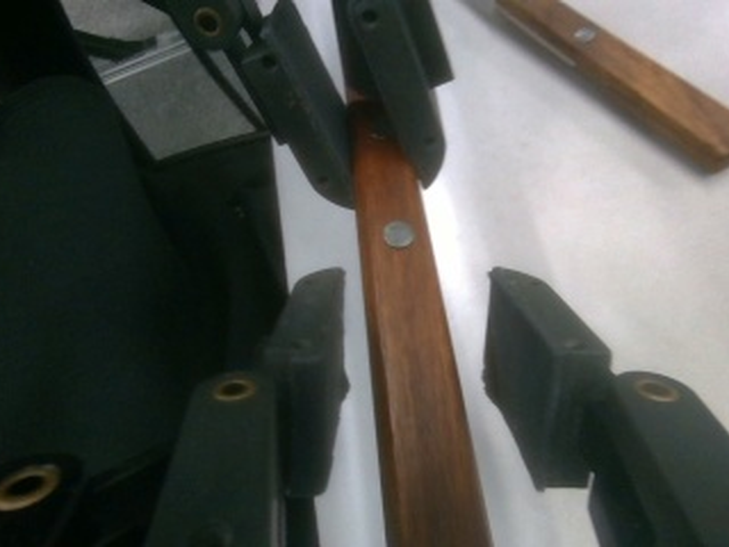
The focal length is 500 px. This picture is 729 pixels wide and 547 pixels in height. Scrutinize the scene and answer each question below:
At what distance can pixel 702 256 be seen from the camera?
13.8cm

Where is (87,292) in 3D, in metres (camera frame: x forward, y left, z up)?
(0.187, 0.104, -0.007)

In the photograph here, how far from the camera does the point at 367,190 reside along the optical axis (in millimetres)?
104

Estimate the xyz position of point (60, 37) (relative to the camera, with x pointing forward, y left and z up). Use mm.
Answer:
(259, 158, 123)

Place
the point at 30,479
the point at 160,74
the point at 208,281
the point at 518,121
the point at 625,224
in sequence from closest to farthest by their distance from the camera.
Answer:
the point at 30,479
the point at 625,224
the point at 518,121
the point at 208,281
the point at 160,74

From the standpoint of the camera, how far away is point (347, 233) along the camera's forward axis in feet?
0.558

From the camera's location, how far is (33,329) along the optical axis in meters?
0.180

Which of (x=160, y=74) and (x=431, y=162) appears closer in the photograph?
(x=431, y=162)

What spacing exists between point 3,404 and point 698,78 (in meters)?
0.255

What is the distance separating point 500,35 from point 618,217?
3.36 inches

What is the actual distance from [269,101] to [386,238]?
0.117ft

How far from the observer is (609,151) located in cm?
15.7

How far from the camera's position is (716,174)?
0.146 metres

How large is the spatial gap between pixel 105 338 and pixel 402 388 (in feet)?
0.458

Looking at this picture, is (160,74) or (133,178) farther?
(160,74)

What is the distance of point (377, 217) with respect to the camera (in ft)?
0.329

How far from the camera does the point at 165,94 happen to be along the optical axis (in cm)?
108.3

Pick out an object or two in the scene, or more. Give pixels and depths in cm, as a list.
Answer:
- handle (408, 343): 8.6 cm
